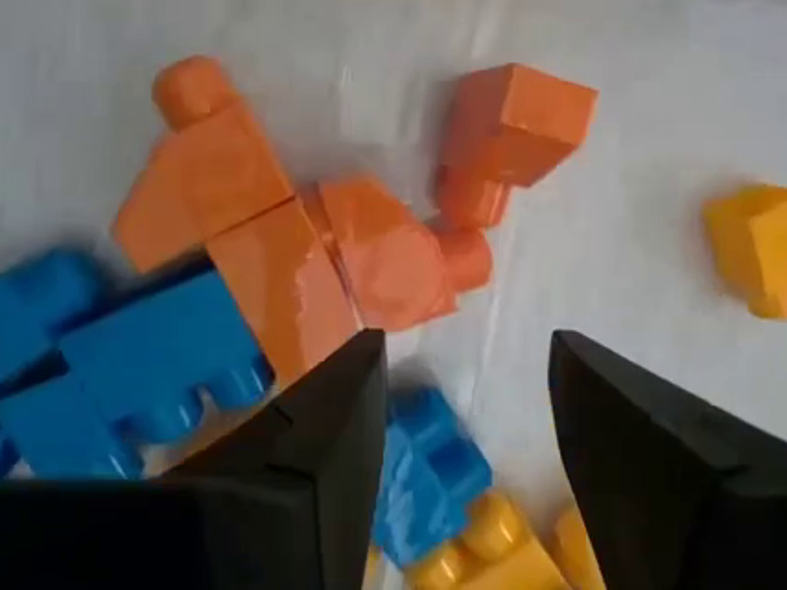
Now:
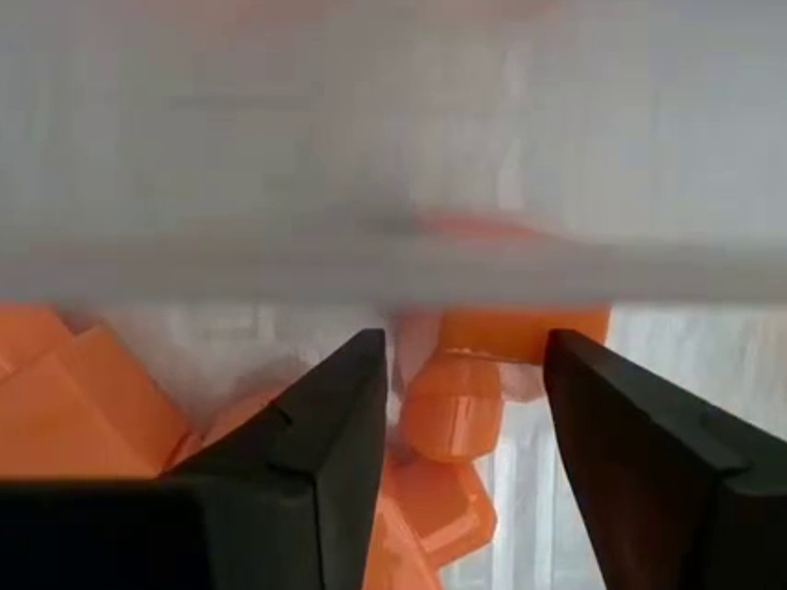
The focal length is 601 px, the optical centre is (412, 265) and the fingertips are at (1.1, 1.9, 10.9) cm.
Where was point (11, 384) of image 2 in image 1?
[205, 122]
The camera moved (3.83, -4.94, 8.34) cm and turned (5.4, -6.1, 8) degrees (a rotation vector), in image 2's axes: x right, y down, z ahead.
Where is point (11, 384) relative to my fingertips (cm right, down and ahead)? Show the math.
Match in image 1: (205, 122)
Lens distortion: small
Corrected for the turn = (205, 122) rotated by (-5.4, 6.1, -8) degrees = (264, 208)
Disparity in x = 264 - 11 = 253 px
Pixels from centre = 264 - 412 = -148 px
Depth = (focal length * move right - pixels from centre * move ahead) / disparity = (601 * 3.83 - (-148) * 8.34) / 253 = (2301.83 - (-1234.32)) / 253 = 3536.15 / 253 = 14.0 cm
Right of the camera ≈ -9.5 cm
Down from the camera ≈ 2.8 cm
From the fingertips = (right, down, depth) - fingertips = (-9.5, 2.8, 14.0) - (1.1, 1.9, 10.9) = (-10.6, 0.9, 3.1) cm
Is that point where the fingertips would close? no
